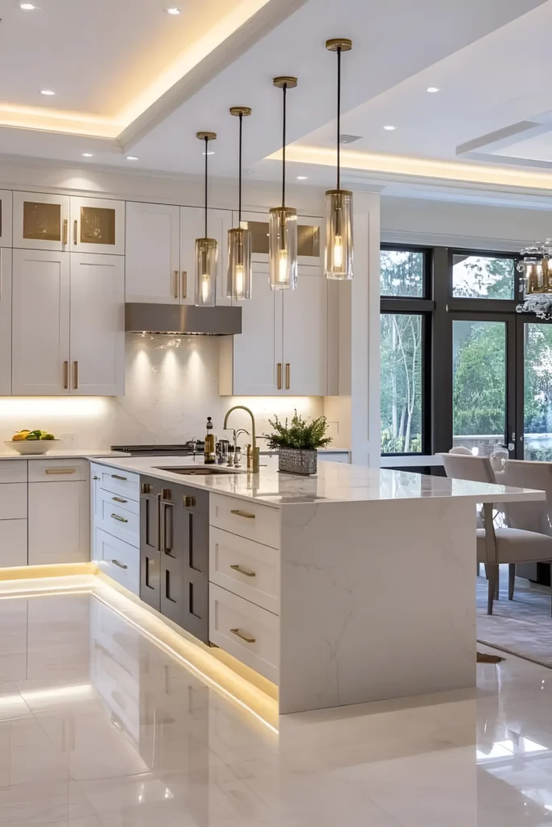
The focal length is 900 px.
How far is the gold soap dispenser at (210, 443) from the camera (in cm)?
543.0
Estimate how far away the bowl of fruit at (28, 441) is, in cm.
634.8
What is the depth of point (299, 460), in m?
4.652
